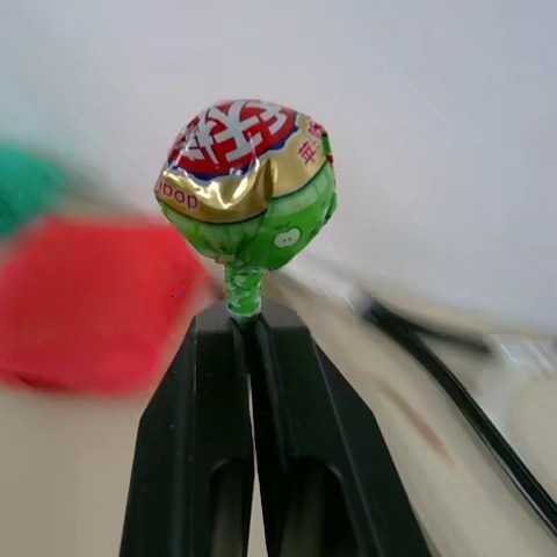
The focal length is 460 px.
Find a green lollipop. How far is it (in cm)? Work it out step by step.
Location: (246, 187)
Endpoints: (197, 250), (302, 113)
Size in pixels = sqrt((302 - 197)**2 + (250 - 113)**2) = 173 px
Physical size ~ 3.0 cm
Depth = focal length * physical size / size in pixels = 460 * 3.0 / 173 = 8.0 cm
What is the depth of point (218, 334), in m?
0.081
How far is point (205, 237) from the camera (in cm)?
7.9
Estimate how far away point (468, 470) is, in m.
0.393
